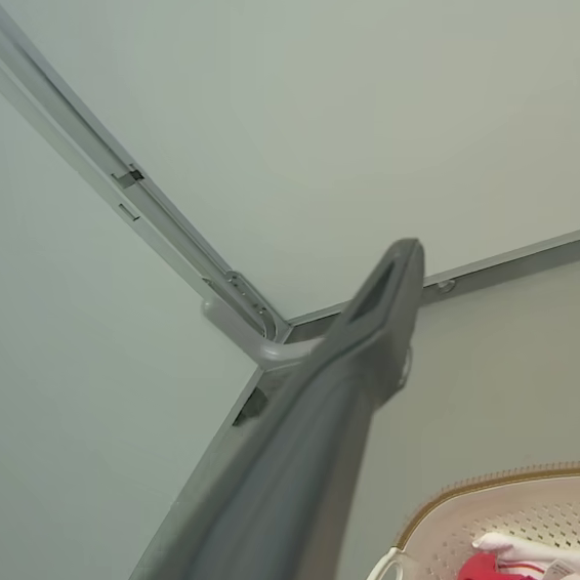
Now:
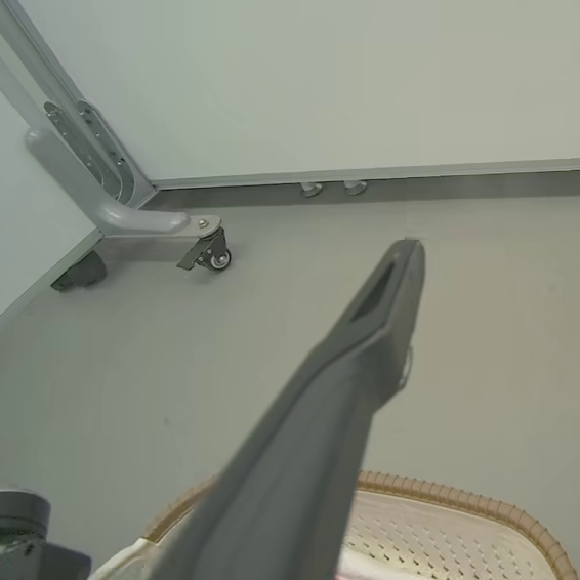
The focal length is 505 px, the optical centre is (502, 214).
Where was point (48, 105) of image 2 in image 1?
[203, 279]
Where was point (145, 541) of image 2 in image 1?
[395, 549]
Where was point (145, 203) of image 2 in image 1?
[286, 339]
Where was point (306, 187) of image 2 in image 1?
hidden
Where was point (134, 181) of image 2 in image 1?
[275, 324]
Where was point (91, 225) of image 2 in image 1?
[255, 365]
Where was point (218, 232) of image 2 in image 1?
hidden
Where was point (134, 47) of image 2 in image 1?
[265, 220]
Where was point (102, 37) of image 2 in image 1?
[240, 219]
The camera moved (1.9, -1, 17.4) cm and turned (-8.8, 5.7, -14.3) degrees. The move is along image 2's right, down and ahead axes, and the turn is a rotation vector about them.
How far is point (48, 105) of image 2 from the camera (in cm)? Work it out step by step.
Same point in image 1: (203, 279)
Lens distortion: too large to triangulate
Depth ≈ 72.9 cm
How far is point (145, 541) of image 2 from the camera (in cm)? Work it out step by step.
Same point in image 1: (395, 549)
Lens distortion: too large to triangulate
Depth ≈ 31.8 cm
